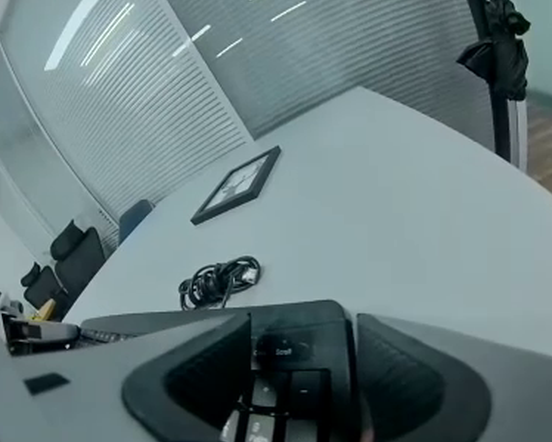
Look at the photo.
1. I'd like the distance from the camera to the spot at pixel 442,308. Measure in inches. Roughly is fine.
Roughly 3 in.
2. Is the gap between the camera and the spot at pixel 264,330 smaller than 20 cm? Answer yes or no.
yes
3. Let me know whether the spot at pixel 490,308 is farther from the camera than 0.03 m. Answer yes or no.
yes
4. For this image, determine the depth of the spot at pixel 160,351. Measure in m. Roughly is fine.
About 0.07 m from the camera.
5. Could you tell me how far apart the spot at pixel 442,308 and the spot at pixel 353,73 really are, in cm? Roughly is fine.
Close to 79 cm.
